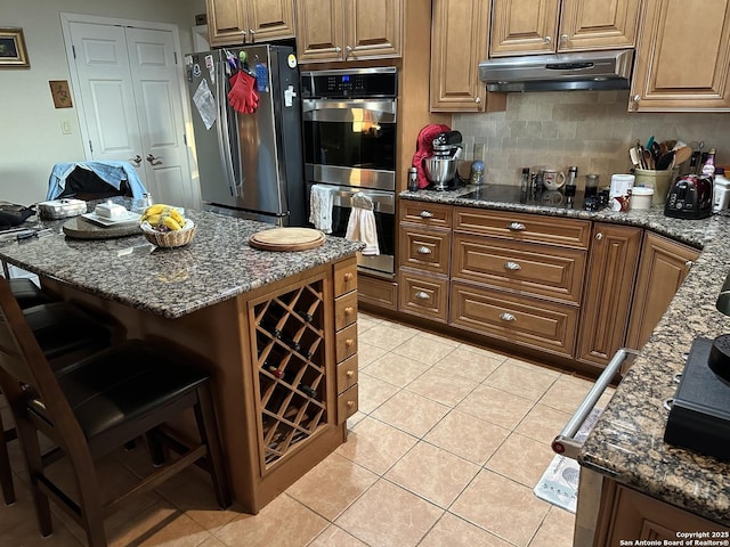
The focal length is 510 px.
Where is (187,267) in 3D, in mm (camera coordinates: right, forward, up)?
(-592, 1704, 21)

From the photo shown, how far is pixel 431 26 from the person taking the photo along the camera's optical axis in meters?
3.04

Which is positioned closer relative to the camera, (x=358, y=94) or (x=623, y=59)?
(x=623, y=59)

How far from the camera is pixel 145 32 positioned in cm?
446

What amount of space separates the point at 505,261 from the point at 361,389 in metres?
1.07

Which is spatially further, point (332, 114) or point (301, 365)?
point (332, 114)

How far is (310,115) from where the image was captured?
3.42m

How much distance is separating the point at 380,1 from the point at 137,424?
101 inches

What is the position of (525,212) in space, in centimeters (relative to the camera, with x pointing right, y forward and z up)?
(85, 270, 32)

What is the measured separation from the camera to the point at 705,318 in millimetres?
1281

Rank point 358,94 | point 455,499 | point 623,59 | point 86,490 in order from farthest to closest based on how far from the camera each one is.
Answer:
point 358,94, point 623,59, point 455,499, point 86,490

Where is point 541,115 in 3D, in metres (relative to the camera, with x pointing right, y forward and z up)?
(1.08, 3.13, 0.97)

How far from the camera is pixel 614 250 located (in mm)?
2488

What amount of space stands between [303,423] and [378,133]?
6.09 feet

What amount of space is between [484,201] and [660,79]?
39.5 inches

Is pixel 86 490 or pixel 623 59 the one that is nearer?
pixel 86 490

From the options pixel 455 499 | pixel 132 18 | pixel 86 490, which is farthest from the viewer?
pixel 132 18

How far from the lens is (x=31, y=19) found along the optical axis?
12.4ft

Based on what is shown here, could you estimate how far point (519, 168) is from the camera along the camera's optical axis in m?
3.30

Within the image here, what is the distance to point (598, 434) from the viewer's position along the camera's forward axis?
865 millimetres

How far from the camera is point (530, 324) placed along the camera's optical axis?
2.88m

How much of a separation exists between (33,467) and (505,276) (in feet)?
7.64

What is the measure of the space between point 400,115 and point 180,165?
9.16 feet
